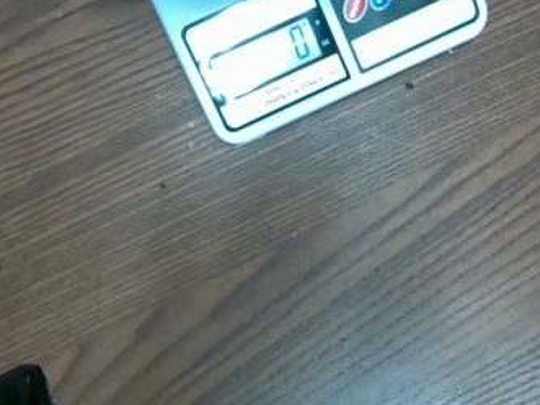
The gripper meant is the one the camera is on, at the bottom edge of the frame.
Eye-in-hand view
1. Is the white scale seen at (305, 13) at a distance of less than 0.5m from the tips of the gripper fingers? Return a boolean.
true
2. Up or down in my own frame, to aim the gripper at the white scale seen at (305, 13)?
up
